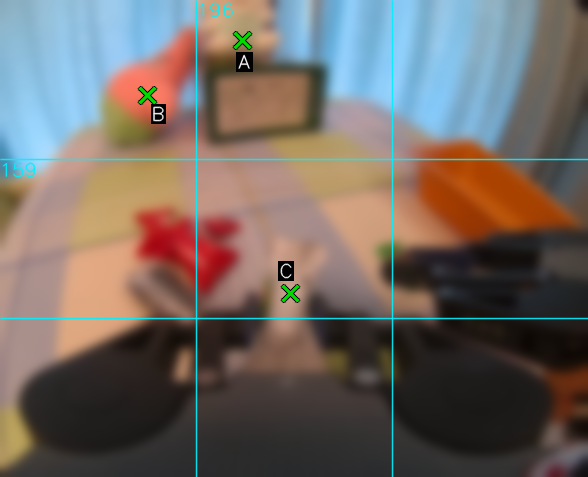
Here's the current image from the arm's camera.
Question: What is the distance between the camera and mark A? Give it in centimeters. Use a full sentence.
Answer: The camera is separated from mark A by 33.3cm.

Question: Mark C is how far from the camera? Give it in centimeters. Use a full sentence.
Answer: The z-distance from the camera to mark C is 14.3cm.

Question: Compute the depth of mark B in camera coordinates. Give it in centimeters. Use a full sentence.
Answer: Mark B has a depth from the camera of 35.4cm.

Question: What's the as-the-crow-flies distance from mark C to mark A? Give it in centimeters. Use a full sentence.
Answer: distance from mark C to mark A is roughly 37.6cm

